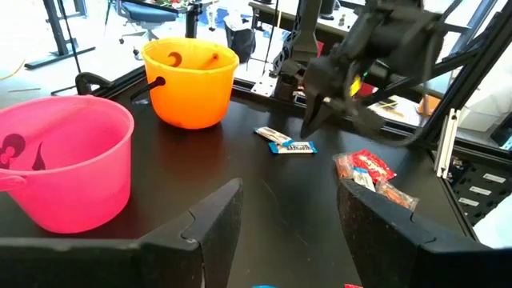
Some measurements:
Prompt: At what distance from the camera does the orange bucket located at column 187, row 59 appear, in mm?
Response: ~557 millimeters

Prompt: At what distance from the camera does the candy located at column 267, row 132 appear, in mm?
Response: ~538 millimeters

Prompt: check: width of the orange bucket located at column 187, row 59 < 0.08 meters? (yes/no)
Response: no

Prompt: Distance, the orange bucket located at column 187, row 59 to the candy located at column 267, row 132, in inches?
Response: ~9.2 inches

